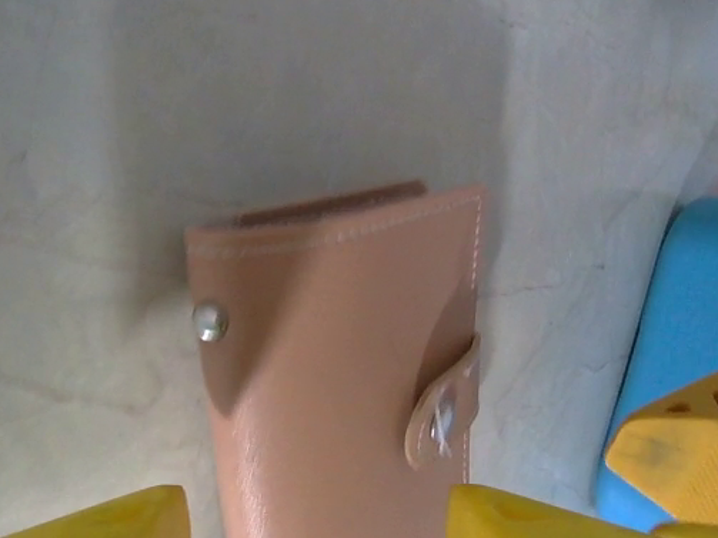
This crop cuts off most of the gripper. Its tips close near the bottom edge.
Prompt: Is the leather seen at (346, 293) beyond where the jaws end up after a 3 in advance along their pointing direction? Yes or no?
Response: No.

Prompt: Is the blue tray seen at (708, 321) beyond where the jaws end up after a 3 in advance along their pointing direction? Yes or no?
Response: Yes.

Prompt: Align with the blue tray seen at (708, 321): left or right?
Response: I'd say right.

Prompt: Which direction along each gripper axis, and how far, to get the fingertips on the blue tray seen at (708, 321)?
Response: Move 7.3 in right, 1.9 in down and 6.3 in forward.

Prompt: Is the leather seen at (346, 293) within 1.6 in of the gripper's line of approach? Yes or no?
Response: Yes.

